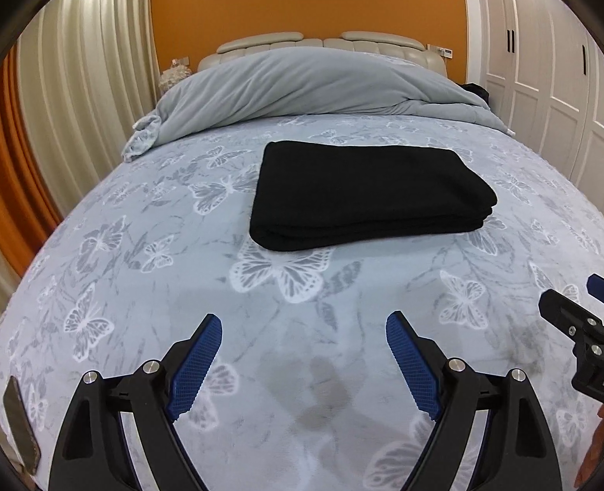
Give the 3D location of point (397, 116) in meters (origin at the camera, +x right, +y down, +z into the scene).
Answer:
(0.358, -0.488, 0.763)

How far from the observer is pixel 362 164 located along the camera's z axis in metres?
0.32

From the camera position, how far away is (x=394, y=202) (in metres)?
0.26

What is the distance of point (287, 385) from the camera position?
0.529 ft

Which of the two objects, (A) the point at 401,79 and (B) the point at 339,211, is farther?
(A) the point at 401,79

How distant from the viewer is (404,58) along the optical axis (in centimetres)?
119.5

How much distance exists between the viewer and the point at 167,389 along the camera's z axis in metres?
0.06

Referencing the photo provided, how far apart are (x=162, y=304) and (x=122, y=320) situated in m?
0.06

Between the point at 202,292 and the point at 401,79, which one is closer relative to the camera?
the point at 202,292

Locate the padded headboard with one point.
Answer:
(322, 39)

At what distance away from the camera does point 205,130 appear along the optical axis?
2.523 feet

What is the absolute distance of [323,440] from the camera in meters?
0.13

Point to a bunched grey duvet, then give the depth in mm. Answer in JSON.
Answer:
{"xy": [303, 85], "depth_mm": 676}

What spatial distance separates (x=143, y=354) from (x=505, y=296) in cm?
37.7

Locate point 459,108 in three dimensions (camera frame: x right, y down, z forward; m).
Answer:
(0.707, -0.626, 0.783)

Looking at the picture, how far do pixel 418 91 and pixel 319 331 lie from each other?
39.59 inches

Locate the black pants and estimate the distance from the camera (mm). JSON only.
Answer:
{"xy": [365, 194], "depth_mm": 271}

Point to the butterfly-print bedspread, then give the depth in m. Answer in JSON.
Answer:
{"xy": [155, 209], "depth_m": 0.374}

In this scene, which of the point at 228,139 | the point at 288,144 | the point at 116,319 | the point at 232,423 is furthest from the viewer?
the point at 228,139

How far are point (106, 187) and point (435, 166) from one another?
0.81 meters

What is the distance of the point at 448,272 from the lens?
22.3 centimetres
